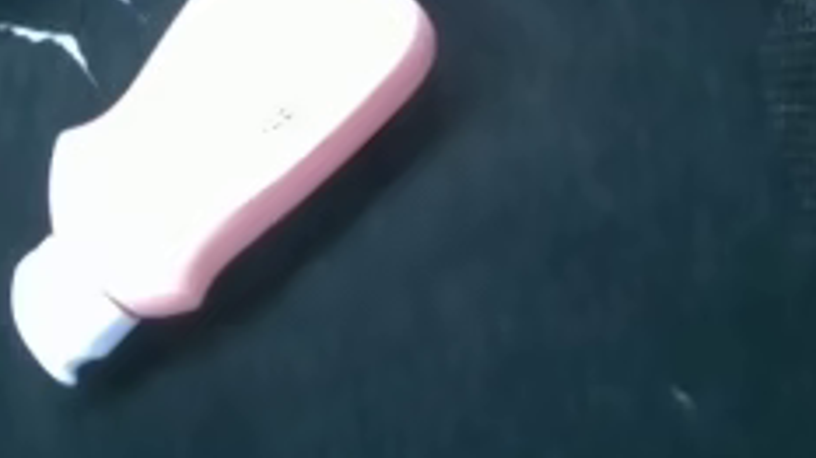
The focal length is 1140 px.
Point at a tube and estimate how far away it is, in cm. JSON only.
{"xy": [243, 131], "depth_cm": 25.4}
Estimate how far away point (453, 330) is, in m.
0.254
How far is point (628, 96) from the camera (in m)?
0.261
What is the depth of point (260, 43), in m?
0.260
